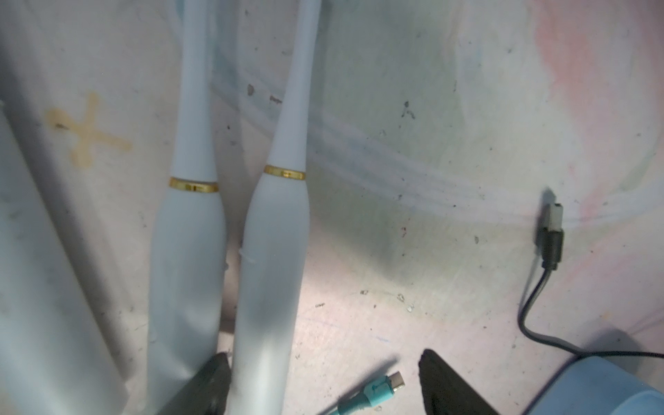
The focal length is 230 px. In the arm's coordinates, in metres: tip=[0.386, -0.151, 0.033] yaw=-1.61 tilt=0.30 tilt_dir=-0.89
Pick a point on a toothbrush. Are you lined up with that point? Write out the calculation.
Toothbrush: pixel (273, 252)
Where the gripper would land: (315, 321)
Gap right in the image: about -0.018 m
Gap up in the image: about 0.043 m
Image right, in the arm's axes = (cos(yaw), sin(yaw)) = (cos(-1.61), sin(-1.61)) = (-0.039, -0.999)
Image up, in the arm's axes = (-sin(yaw), cos(yaw)) = (0.999, -0.039)
Move = gap right * image right + gap up * image up = -0.018 * (-0.039, -0.999) + 0.043 * (0.999, -0.039) = (0.044, 0.016) m
Target = tip + move = (0.386, -0.151) + (0.044, 0.016) = (0.430, -0.135) m
Length of the move = sqrt(0.044^2 + 0.016^2) = 0.047 m
Lined up (within 0.02 m)? 0.047 >= 0.02, so no
